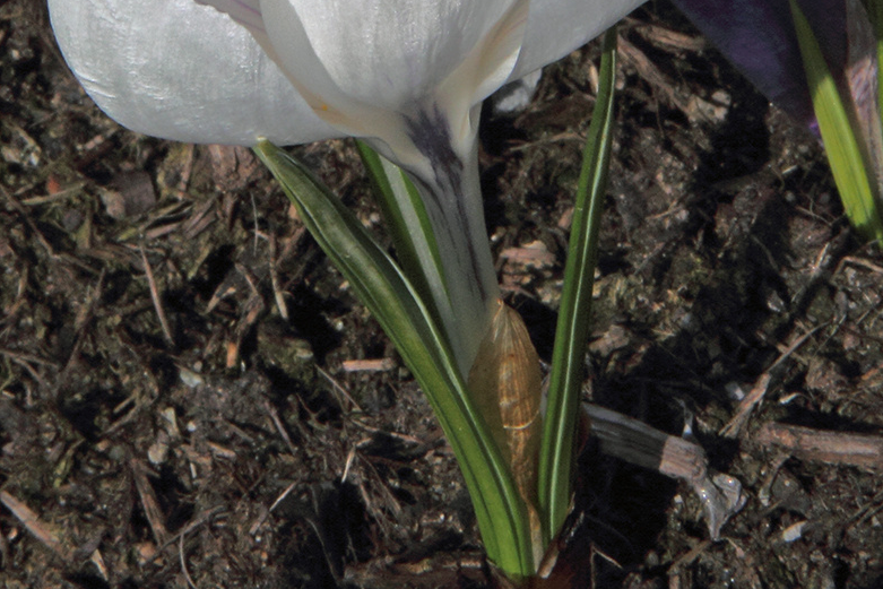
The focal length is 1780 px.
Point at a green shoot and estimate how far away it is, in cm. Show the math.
Position in the image: (421, 358)
Endpoints: (265, 141), (534, 571)
Apparent size = √((534 - 265)² + (571 - 141)²) = 507 px
Actual size ≈ 4.3 cm
Depth = focal length × actual size / apparent size = 1780 × 4.3 / 507 = 15.1 cm
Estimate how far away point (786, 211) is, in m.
0.19
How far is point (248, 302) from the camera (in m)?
0.19
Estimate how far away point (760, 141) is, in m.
0.20
